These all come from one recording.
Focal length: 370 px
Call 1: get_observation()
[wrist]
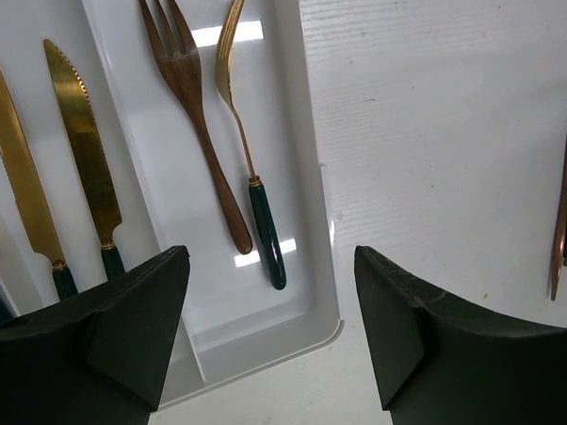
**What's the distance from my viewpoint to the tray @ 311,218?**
I'd estimate 27.2 centimeters.

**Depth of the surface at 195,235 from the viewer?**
24.7 centimeters from the camera.

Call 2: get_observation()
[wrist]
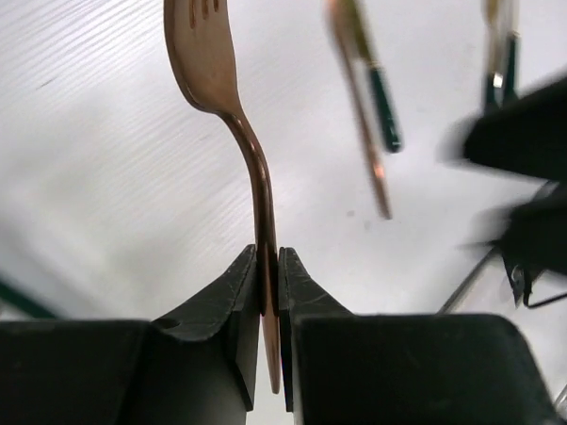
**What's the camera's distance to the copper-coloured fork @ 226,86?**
Estimated at 12.2 centimeters.

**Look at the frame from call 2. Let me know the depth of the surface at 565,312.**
About 68.5 centimeters from the camera.

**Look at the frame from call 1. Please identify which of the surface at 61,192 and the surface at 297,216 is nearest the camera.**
Looks like the surface at 61,192.

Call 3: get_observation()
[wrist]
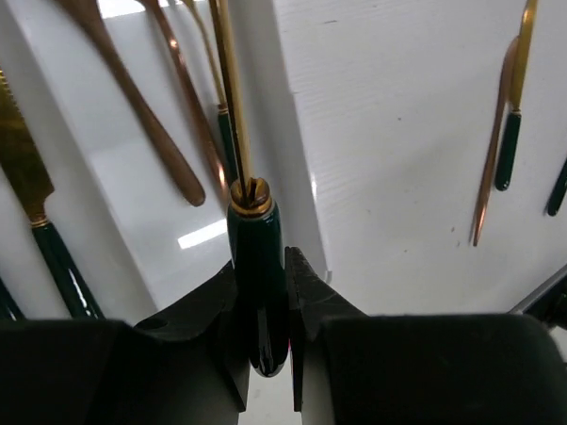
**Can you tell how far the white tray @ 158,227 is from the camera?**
Estimated at 21.0 centimeters.

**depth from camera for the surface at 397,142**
29.8 centimeters or so.

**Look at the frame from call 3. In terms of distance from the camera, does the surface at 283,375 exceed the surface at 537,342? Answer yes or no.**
yes

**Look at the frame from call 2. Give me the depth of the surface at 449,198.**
Roughly 42.4 centimeters.

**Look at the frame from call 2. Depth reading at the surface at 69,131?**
Approximately 21.7 centimeters.

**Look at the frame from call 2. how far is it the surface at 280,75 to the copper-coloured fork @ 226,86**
Around 17.1 centimeters.

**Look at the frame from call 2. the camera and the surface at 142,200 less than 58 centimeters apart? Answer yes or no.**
yes

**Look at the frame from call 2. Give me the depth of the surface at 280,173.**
It's about 29.8 centimeters away.

